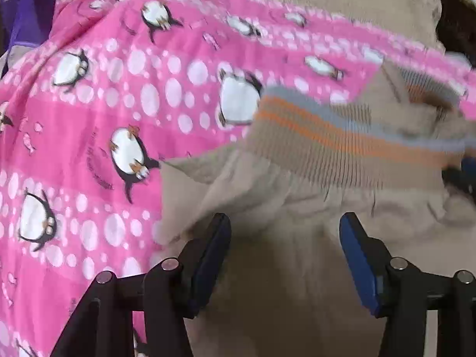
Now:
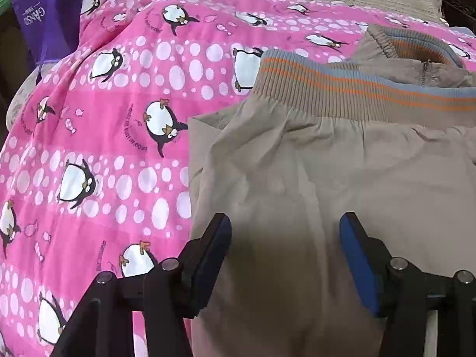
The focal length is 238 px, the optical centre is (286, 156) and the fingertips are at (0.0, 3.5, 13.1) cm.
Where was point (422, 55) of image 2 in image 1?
[432, 100]
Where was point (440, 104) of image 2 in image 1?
[448, 163]
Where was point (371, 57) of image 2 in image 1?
[382, 101]
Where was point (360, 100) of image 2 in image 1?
[372, 163]
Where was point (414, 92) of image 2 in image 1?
[425, 149]
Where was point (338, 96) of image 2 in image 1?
[350, 158]
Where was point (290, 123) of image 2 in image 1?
[291, 196]
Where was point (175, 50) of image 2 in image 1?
[151, 63]
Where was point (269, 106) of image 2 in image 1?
[271, 173]
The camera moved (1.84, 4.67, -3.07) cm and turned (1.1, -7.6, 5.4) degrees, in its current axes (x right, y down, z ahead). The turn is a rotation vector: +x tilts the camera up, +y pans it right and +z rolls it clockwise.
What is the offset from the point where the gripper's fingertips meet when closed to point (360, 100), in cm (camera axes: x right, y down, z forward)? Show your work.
In image 1: (372, 163)
Lens distortion: small
Without the rotation = (372, 163) rotated by (-1.1, 7.6, -5.4) degrees = (410, 158)
Parallax in y = 158 − 100 = 58 px
Pixels from centre = 158 − 156 = 2 px
Depth = (focal length × move down − pixels from centre × move ahead) ÷ parallax = (238 × 4.67 − 2 × (-3.07)) ÷ 58 = (1111.46 − (-6.14)) ÷ 58 = 1117.6 ÷ 58 = 19.3 cm
Right of the camera ≈ 6.4 cm
Down from the camera ≈ -4.8 cm
Offset = (right, down, depth) − fingertips = (6.4, -4.8, 19.3) − (0.0, 3.5, 13.1) = (6.4, -8.3, 6.2) cm
If I closed now, would that point be between the fingertips? no
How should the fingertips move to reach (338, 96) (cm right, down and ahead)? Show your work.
In image 1: (350, 158)
Lens distortion: small
Without the rotation = (350, 158) rotated by (-1.1, 7.6, -5.4) degrees = (385, 155)
Parallax in y = 155 − 96 = 59 px
Pixels from centre = 155 − 156 = -1 px
Depth = (focal length × move down − pixels from centre × move ahead) ÷ parallax = (238 × 4.67 − (-1) × (-3.07)) ÷ 59 = (1111.46 − 3.07) ÷ 59 = 1108.39 ÷ 59 = 18.8 cm
Right of the camera ≈ 4.3 cm
Down from the camera ≈ -4.9 cm
Offset = (right, down, depth) − fingertips = (4.3, -4.9, 18.8) − (0.0, 3.5, 13.1) = (4.3, -8.4, 5.7) cm
If I closed now, would that point be between the fingertips? no
